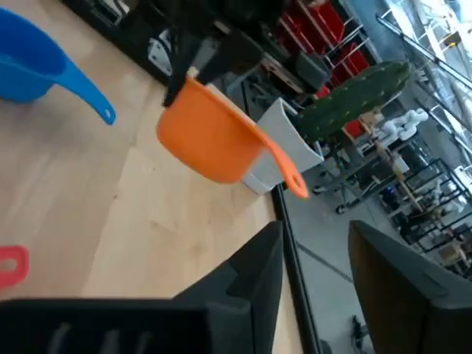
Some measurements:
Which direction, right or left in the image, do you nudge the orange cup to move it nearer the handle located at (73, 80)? Left
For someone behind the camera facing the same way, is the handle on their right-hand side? No
